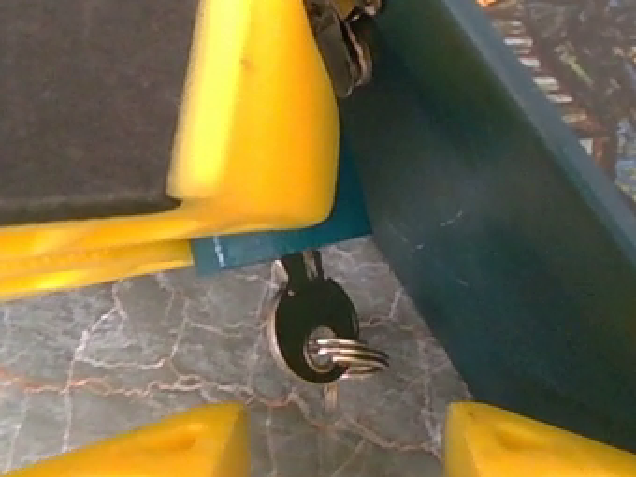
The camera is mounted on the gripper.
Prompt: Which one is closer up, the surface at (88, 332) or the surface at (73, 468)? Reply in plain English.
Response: The surface at (73, 468) is closer to the camera.

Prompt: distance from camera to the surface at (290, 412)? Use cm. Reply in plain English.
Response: 13.1 centimeters.

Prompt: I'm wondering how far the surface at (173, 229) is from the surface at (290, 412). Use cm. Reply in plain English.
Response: ~7.5 centimeters

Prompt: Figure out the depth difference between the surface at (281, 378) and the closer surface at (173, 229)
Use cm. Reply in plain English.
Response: About 6.9 centimeters.

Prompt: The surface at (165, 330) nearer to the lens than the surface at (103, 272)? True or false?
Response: False.

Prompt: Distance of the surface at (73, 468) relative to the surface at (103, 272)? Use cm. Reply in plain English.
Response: The distance is about 2.1 centimeters.

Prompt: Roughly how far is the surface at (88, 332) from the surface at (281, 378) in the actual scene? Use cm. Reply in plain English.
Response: Just about 3.4 centimeters.

